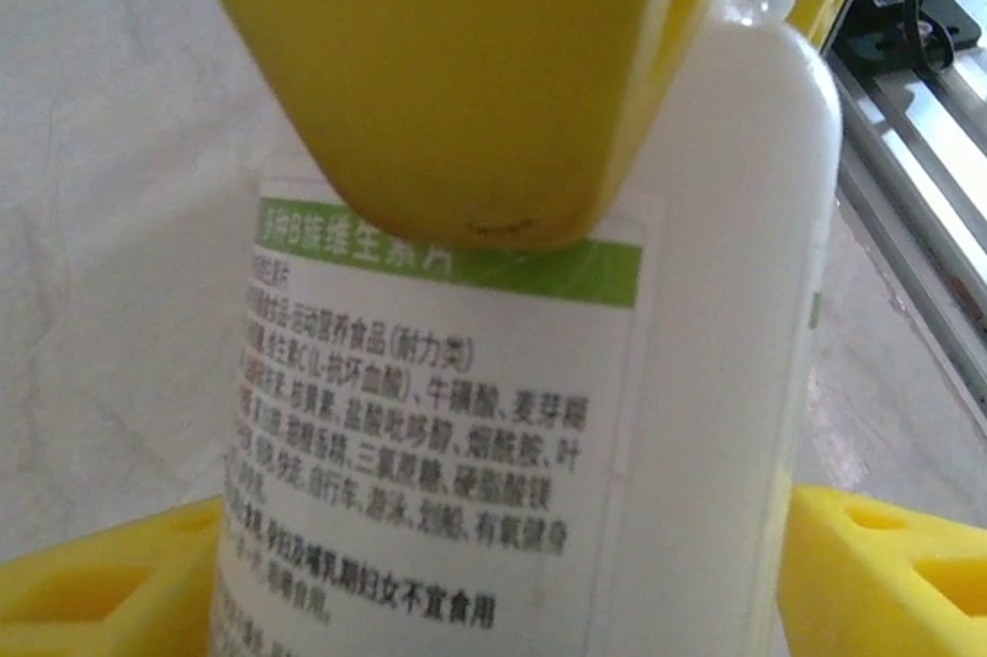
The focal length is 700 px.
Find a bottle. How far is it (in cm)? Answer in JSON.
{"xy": [510, 463], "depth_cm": 5.0}
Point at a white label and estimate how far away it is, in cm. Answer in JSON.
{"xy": [426, 454], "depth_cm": 5.1}
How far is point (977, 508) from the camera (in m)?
0.24
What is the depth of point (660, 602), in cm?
5.4
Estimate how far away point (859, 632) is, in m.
0.07
